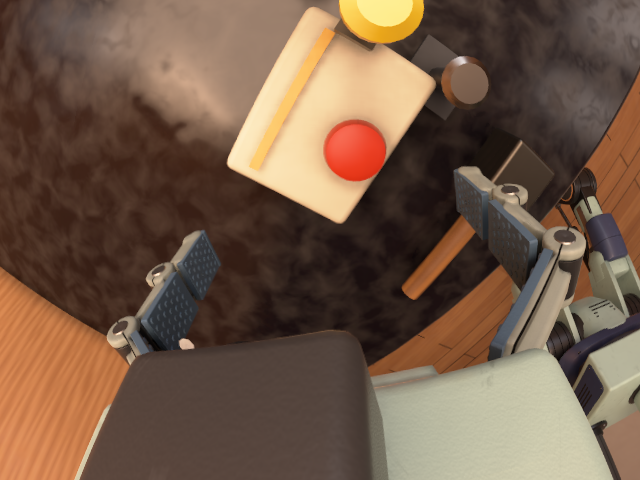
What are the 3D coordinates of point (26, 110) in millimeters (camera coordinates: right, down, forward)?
(-441, -194, 319)

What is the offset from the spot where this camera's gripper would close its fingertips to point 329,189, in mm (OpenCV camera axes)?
(5, -39, 151)

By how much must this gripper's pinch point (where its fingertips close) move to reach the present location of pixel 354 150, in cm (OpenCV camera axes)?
(2.6, -6.8, 10.7)

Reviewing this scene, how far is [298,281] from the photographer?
1.502ft

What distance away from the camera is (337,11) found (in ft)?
0.922

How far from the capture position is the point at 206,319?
19.88 inches

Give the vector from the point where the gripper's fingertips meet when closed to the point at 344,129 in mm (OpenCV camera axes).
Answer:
(17, -85, 101)

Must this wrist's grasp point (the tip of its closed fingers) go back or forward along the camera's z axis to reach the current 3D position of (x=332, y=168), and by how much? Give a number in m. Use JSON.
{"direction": "forward", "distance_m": 0.120}

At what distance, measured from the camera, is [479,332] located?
1.610m

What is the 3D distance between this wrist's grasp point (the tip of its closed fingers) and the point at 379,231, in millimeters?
252

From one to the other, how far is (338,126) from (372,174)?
0.177 ft

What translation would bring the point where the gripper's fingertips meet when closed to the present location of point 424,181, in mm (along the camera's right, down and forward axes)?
(122, -60, 205)

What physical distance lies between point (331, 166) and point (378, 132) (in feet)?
0.174

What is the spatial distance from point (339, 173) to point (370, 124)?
5.3 centimetres

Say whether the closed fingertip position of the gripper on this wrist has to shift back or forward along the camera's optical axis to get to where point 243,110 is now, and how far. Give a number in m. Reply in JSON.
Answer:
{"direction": "forward", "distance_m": 0.167}

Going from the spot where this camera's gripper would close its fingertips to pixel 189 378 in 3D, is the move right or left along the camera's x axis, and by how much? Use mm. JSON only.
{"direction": "left", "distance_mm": 19}

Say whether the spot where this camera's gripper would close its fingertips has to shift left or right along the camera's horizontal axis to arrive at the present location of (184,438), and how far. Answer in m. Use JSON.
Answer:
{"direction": "left", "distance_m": 0.018}

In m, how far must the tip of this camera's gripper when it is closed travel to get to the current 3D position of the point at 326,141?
0.138

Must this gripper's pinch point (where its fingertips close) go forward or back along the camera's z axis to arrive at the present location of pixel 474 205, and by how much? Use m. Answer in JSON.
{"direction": "back", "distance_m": 0.034}

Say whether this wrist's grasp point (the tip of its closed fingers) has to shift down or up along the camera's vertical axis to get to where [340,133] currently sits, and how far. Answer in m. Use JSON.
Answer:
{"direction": "up", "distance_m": 0.082}
